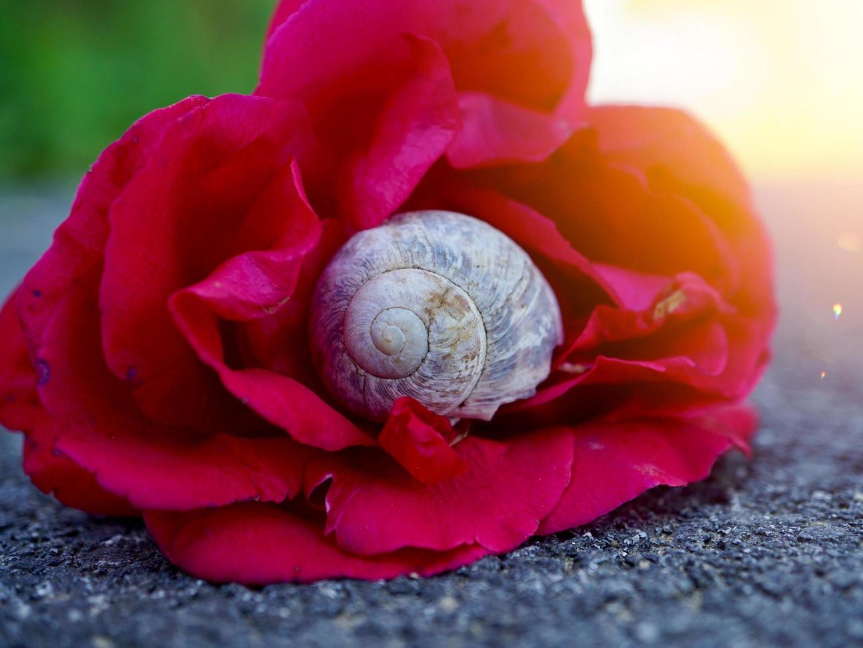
The span of the snail shell at x=433, y=317 from edge to edge is 3.1 centimetres.
Measured from the camera, the snail shell at x=433, y=317 is 16.1 centimetres away.
In camera coordinates, the rose petal at x=279, y=547 has a depth of 15.4 centimetres.
